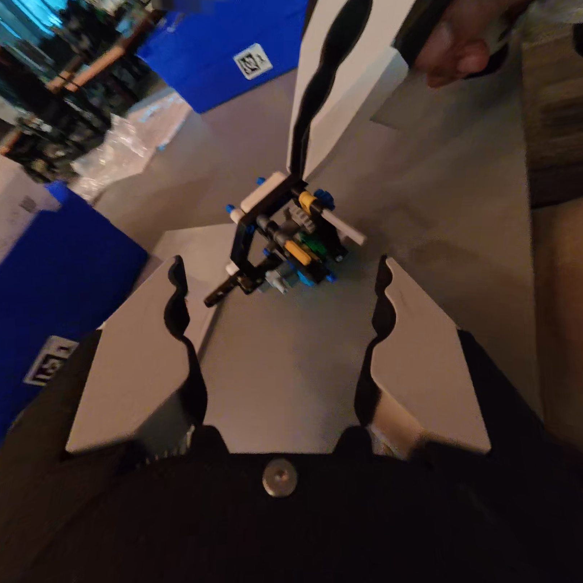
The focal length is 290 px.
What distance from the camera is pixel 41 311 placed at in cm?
23.7

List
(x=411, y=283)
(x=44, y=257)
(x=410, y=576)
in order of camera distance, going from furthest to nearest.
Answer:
(x=44, y=257), (x=411, y=283), (x=410, y=576)

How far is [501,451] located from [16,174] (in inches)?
12.53

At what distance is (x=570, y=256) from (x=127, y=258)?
36.1 cm

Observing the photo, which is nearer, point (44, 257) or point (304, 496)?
point (304, 496)

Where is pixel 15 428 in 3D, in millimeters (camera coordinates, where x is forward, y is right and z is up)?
(61, -58, -28)

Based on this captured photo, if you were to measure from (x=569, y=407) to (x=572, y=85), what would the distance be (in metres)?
1.317

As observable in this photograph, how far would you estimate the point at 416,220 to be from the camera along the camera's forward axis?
18.1cm

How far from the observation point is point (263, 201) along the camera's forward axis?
0.152m

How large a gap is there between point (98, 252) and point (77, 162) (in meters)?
0.406

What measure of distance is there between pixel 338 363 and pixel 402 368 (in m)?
0.090

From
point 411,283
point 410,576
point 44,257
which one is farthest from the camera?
point 44,257

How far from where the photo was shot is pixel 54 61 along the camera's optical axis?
3.318 metres

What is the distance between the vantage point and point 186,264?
272mm

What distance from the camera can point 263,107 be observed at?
353mm

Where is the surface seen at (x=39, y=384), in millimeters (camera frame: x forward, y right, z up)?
(242, -211, -76)

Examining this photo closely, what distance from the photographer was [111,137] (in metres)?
0.482

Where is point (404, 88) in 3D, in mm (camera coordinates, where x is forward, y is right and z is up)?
(141, 56, 102)

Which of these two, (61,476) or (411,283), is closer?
(61,476)

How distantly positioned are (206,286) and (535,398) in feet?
0.704

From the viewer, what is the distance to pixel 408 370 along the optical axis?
0.249 ft

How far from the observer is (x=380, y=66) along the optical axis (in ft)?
0.374
